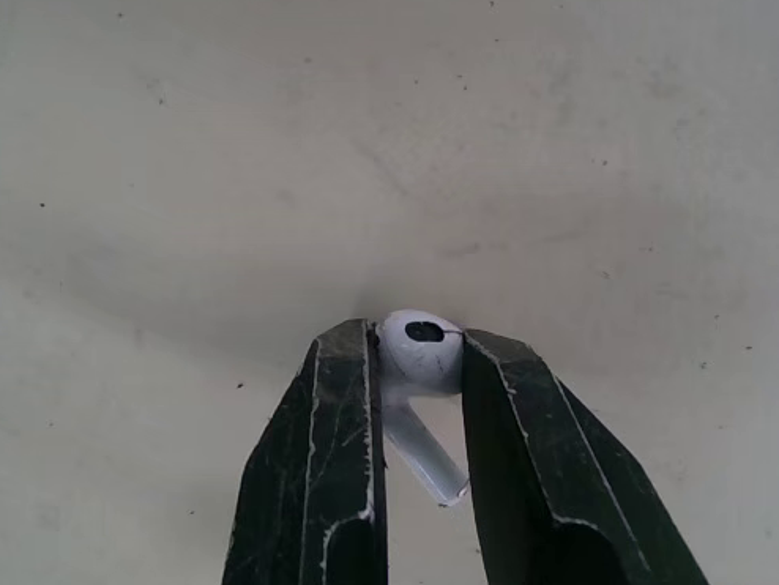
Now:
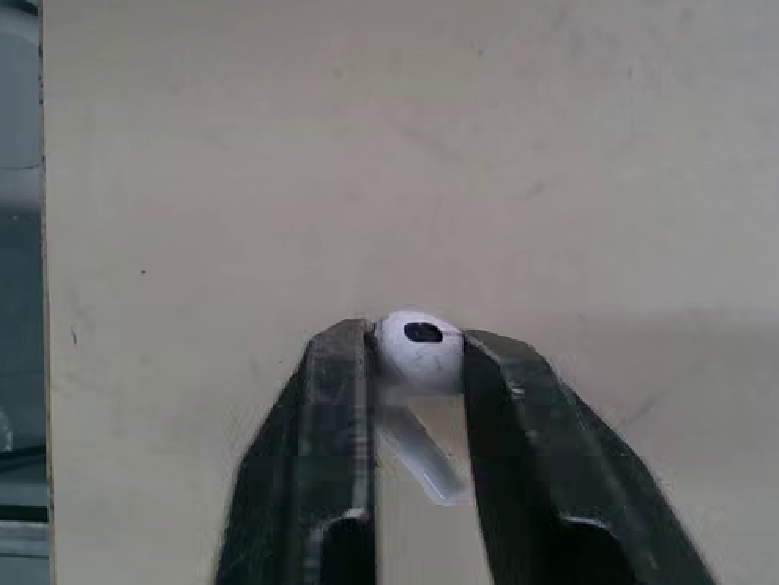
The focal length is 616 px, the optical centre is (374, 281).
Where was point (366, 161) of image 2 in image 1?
[310, 165]
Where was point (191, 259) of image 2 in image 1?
[99, 205]
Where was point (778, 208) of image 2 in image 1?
[678, 345]
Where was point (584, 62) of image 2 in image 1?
[564, 139]
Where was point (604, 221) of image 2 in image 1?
[521, 301]
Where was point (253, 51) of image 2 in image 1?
[221, 0]
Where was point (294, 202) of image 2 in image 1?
[222, 182]
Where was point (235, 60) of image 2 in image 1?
[199, 4]
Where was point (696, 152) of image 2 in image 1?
[630, 268]
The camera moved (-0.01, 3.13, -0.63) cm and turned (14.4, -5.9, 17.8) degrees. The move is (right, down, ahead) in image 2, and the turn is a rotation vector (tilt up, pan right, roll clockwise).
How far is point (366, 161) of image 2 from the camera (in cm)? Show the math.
Same point in image 1: (310, 165)
Lens distortion: small
With the camera's turn undone = (310, 165) rotated by (-14.4, 5.9, -17.8) degrees = (365, 334)
Shift in y = 334 - 161 = 173 px
Pixels from centre = 334 - 281 = 53 px
Depth = (focal length · move down - pixels from centre · move ahead) / shift = (616 · 3.13 - 53 · (-0.63)) / 173 = (1928.08 - (-33.39)) / 173 = 1961.47 / 173 = 11.3 cm
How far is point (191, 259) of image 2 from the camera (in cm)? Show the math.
Same point in image 1: (99, 205)
Lens distortion: small
With the camera's turn undone = (99, 205) rotated by (-14.4, 5.9, -17.8) degrees = (181, 435)
Shift in y = 435 - 259 = 176 px
Pixels from centre = 435 - 281 = 154 px
Depth = (focal length · move down - pixels from centre · move ahead) / shift = (616 · 3.13 - 154 · (-0.63)) / 176 = (1928.08 - (-97.02)) / 176 = 2025.1 / 176 = 11.5 cm
